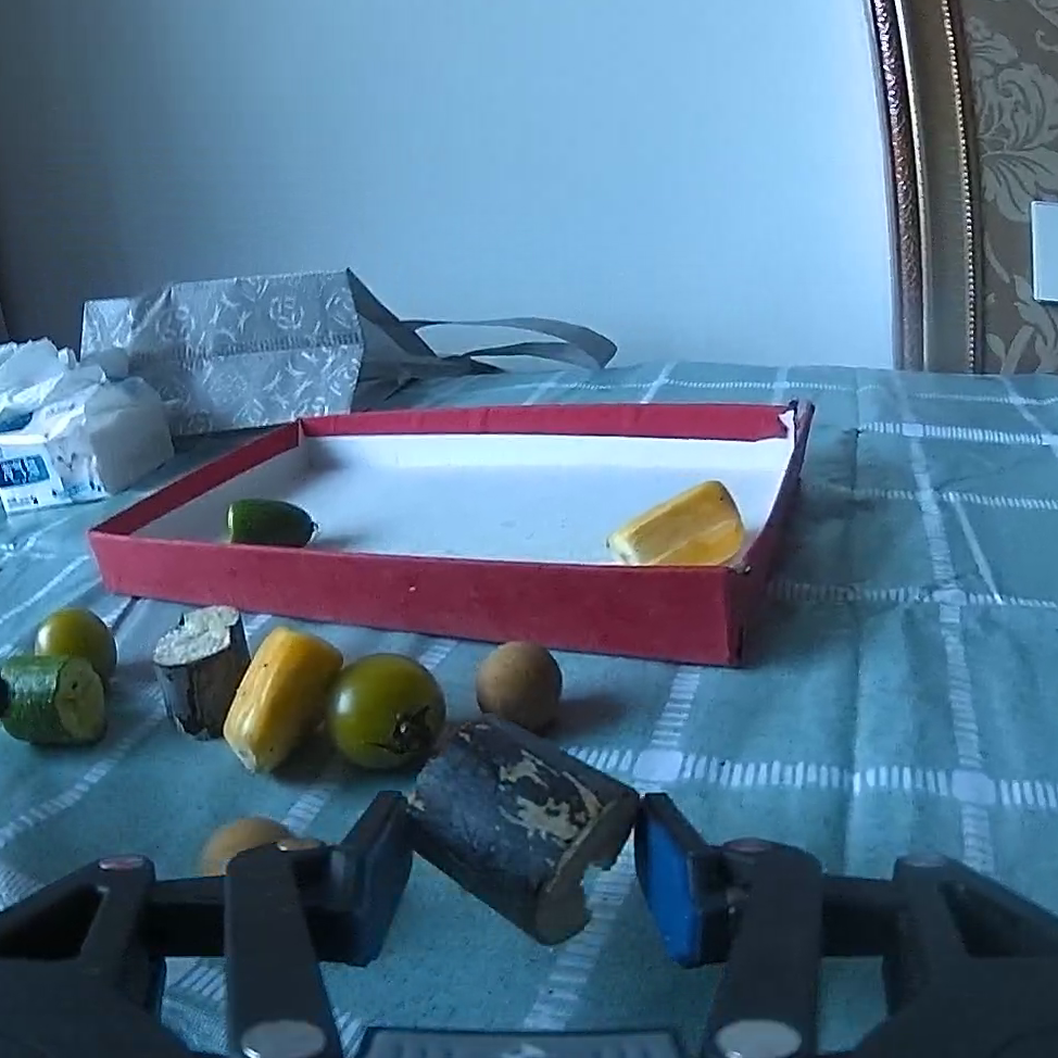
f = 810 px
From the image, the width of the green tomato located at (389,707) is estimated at three centimetres.
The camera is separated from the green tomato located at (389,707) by twenty-two centimetres.
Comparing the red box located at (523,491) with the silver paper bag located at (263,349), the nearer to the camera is the red box.
